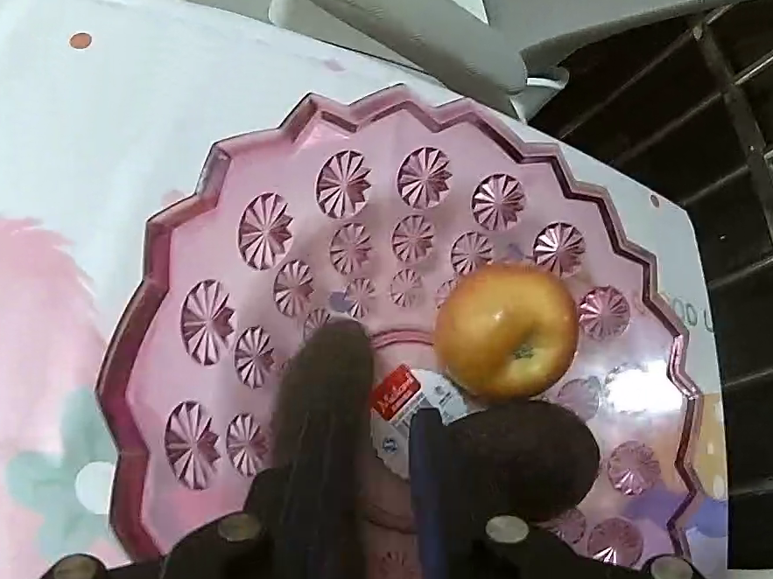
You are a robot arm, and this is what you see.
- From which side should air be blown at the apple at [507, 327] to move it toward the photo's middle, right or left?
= right
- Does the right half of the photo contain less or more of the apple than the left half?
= more
